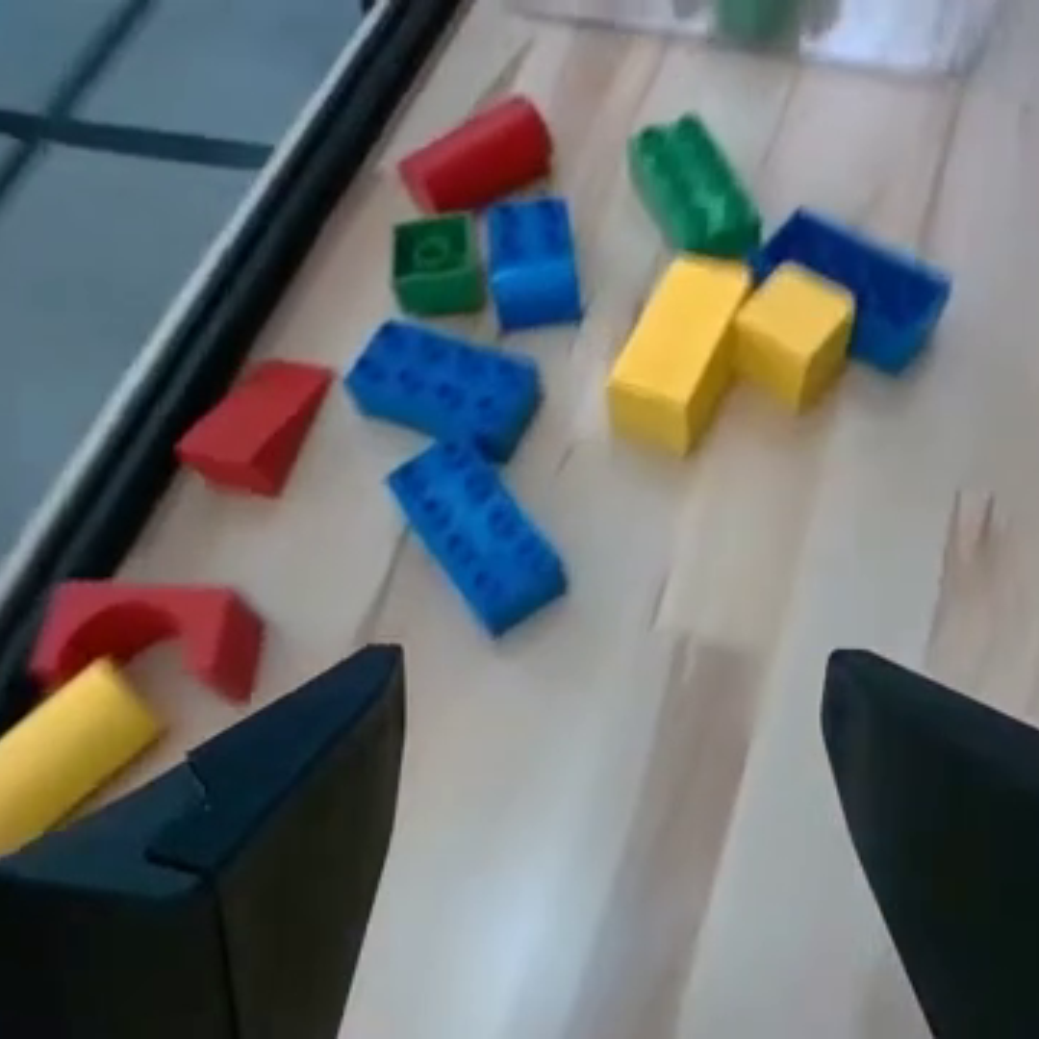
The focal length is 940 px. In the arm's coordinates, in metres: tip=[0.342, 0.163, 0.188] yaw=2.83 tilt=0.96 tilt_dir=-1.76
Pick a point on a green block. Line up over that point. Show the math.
Green block: pixel (691, 191)
Going straight down, the gripper lands at: (681, 955)
Offset right in the image ≈ 0.027 m
Offset up in the image ≈ 0.264 m
Image right, in the arm's axes = (cos(yaw), sin(yaw)) = (cos(2.83), sin(2.83)) = (-0.952, 0.307)
Image up, in the arm's axes = (-sin(yaw), cos(yaw)) = (-0.307, -0.952)
Move = offset right × image right + offset up × image up = 0.027 × (-0.952, 0.307) + 0.264 × (-0.307, -0.952) = (-0.107, -0.243) m
Target = tip + move = (0.342, 0.163) + (-0.107, -0.243) = (0.235, -0.080) m
Length of the move = √((-0.107)² + (-0.243)²) = 0.266 m
Already lined up (within 0.02 m)? 0.266 ≥ 0.02, so no
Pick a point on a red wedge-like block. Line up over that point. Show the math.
Red wedge-like block: pixel (114, 619)
Going straight down, the gripper lands at: (681, 955)
Offset right in the image ≈ -0.169 m
Offset up in the image ≈ 0.096 m
Image right, in the arm's axes = (cos(yaw), sin(yaw)) = (cos(2.83), sin(2.83)) = (-0.952, 0.307)
Image up, in the arm's axes = (-sin(yaw), cos(yaw)) = (-0.307, -0.952)
Move = offset right × image right + offset up × image up = -0.169 × (-0.952, 0.307) + 0.096 × (-0.307, -0.952) = (0.131, -0.143) m
Target = tip + move = (0.342, 0.163) + (0.131, -0.143) = (0.473, 0.020) m
Length of the move = √(0.131² + (-0.143)²) = 0.194 m
Already lined up (within 0.02 m)? 0.194 ≥ 0.02, so no
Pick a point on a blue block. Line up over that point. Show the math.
Blue block: pixel (486, 544)
Going straight down, the gripper lands at: (681, 955)
Offset right in the image ≈ -0.050 m
Offset up in the image ≈ 0.116 m
Image right, in the arm's axes = (cos(yaw), sin(yaw)) = (cos(2.83), sin(2.83)) = (-0.952, 0.307)
Image up, in the arm's axes = (-sin(yaw), cos(yaw)) = (-0.307, -0.952)
Move = offset right × image right + offset up × image up = -0.050 × (-0.952, 0.307) + 0.116 × (-0.307, -0.952) = (0.012, -0.126) m
Target = tip + move = (0.342, 0.163) + (0.012, -0.126) = (0.354, 0.037) m
Length of the move = √(0.012² + (-0.126)²) = 0.127 m
Already lined up (within 0.02 m)? 0.127 ≥ 0.02, so no
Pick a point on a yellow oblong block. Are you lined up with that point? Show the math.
Yellow oblong block: pixel (88, 731)
Going straight down, the gripper lands at: (681, 955)
Offset right in the image ≈ -0.169 m
Offset up in the image ≈ 0.059 m
Image right, in the arm's axes = (cos(yaw), sin(yaw)) = (cos(2.83), sin(2.83)) = (-0.952, 0.307)
Image up, in the arm's axes = (-sin(yaw), cos(yaw)) = (-0.307, -0.952)
Move = offset right × image right + offset up × image up = -0.169 × (-0.952, 0.307) + 0.059 × (-0.307, -0.952) = (0.143, -0.108) m
Target = tip + move = (0.342, 0.163) + (0.143, -0.108) = (0.485, 0.055) m
Length of the move = √(0.143² + (-0.108)²) = 0.179 m
Lined up (within 0.02 m)? 0.179 ≥ 0.02, so no
